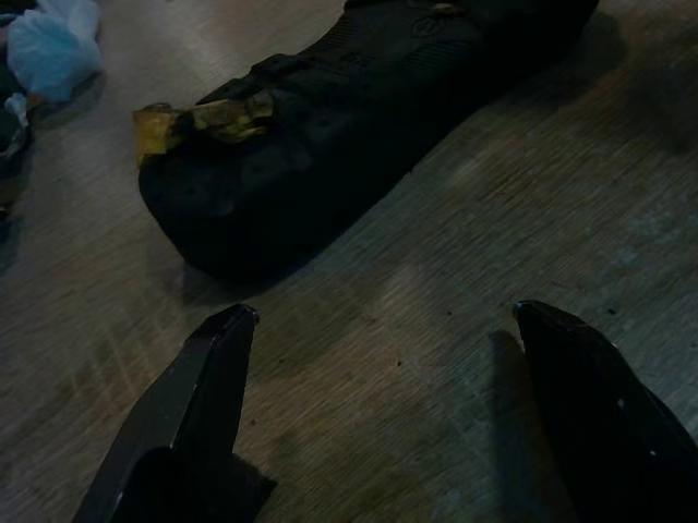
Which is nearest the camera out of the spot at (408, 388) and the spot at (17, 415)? The spot at (408, 388) is nearer.
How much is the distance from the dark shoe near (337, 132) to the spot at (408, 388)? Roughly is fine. Close to 8 centimetres.
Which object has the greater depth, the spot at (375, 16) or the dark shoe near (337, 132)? That would be the spot at (375, 16).
